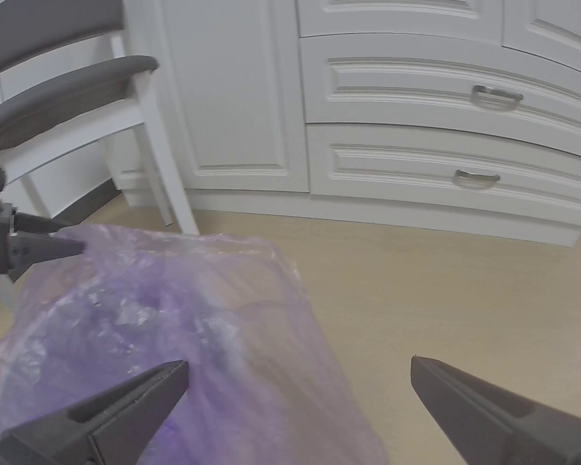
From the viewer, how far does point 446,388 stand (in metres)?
0.06

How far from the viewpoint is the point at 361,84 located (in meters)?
0.43

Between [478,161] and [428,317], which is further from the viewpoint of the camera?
[478,161]

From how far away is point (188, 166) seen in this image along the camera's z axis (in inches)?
27.26

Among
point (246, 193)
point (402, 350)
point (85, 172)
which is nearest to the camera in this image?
point (402, 350)

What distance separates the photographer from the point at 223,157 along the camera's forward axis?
0.64 m

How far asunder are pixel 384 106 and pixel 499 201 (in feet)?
1.18

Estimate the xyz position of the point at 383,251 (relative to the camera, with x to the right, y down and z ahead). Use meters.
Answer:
(0.219, 0.043, 0.544)

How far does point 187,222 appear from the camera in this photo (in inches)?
15.87

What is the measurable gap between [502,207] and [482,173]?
112mm

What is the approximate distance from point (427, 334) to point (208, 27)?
0.77m

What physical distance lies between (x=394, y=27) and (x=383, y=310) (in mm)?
533

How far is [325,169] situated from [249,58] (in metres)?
0.31

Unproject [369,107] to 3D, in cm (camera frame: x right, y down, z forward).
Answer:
(16.3, -25.9, 45.7)

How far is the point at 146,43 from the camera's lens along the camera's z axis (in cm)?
48.7

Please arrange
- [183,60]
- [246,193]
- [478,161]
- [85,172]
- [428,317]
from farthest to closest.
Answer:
[85,172] > [246,193] > [183,60] > [478,161] > [428,317]

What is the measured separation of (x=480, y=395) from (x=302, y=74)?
1.834 feet

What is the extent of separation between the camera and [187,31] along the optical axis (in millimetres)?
453

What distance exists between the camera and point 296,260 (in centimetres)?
55.2

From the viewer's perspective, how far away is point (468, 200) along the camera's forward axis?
1.628 ft

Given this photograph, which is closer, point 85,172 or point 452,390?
point 452,390

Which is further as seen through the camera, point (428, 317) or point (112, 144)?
point (112, 144)

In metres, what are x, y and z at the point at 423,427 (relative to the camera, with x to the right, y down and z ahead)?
(0.180, 0.263, 0.241)
